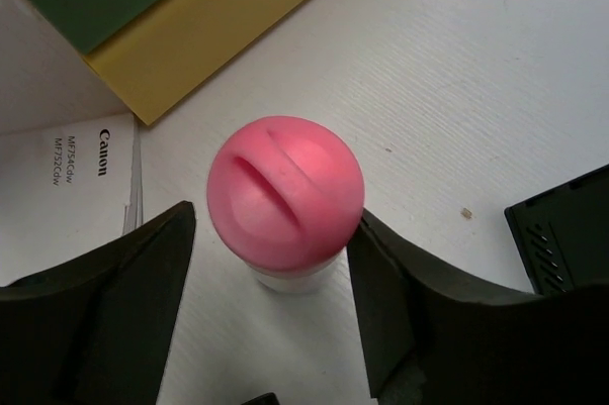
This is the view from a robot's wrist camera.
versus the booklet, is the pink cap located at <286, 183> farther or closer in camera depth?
closer
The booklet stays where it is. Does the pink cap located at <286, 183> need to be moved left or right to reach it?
left
